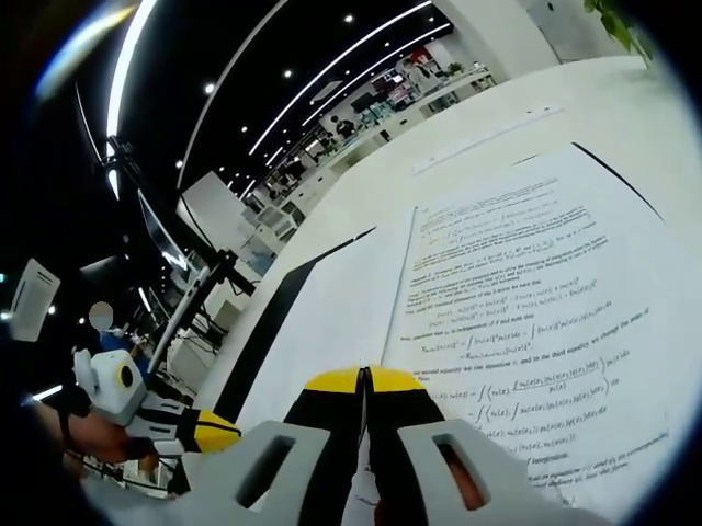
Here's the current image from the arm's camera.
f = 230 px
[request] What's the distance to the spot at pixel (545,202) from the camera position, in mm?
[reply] 120mm.
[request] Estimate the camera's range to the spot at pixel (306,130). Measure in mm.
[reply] 4989mm.
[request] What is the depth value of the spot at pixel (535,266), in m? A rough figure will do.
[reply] 0.10m.
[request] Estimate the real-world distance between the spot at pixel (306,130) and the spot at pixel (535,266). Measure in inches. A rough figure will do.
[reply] 242in.
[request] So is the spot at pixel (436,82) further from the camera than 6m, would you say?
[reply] No.
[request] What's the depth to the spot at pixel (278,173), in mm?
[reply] 4932mm.
